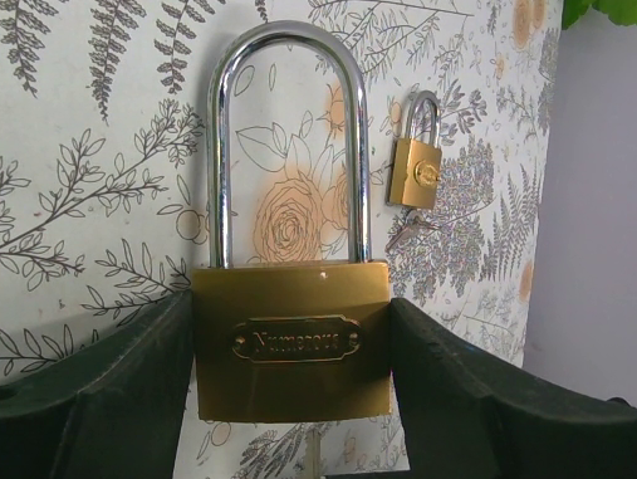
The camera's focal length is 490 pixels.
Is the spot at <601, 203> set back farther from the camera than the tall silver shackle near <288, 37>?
yes
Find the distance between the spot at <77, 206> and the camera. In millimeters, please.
118 mm
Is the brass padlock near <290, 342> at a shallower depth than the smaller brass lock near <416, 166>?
yes
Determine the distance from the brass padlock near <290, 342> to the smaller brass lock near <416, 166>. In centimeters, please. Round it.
13 cm
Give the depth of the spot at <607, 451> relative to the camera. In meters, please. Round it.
0.05 m
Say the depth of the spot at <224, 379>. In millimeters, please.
137 mm
